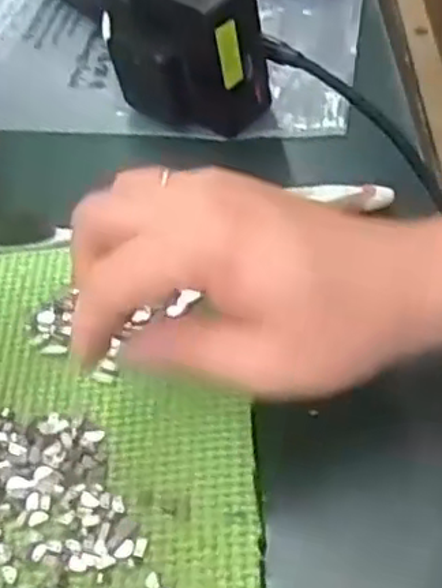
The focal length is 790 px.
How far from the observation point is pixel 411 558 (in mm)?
250

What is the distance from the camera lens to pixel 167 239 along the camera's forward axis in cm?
24.0

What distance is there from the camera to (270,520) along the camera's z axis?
0.269 metres

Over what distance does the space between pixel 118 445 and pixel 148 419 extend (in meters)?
0.014

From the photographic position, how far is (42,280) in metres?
0.357

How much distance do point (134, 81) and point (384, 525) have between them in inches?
10.56

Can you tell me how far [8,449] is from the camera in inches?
11.47

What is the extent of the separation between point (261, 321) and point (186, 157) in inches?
7.95

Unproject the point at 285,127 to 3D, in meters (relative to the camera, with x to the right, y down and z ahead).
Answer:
(0.035, -0.085, 0.414)

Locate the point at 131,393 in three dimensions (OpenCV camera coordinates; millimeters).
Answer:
(-33, 39, 306)

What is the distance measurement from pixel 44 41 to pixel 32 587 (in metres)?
0.351

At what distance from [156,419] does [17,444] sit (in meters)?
0.049

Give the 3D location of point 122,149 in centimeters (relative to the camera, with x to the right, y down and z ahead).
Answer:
(-4.9, -7.4, 43.2)

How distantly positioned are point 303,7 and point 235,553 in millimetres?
356

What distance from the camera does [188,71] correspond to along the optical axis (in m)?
0.413

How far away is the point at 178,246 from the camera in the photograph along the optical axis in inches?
9.38

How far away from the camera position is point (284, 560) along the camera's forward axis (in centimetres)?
26.0

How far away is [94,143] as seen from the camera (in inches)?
17.15
